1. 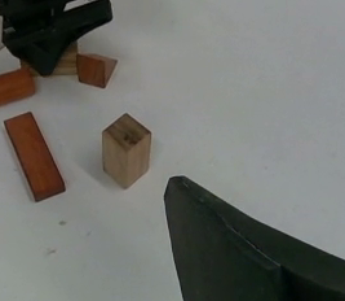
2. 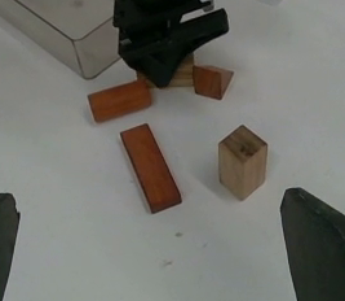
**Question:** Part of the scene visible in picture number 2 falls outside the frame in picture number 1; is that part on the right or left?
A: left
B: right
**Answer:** A

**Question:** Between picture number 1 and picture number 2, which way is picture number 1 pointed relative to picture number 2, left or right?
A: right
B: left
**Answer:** A

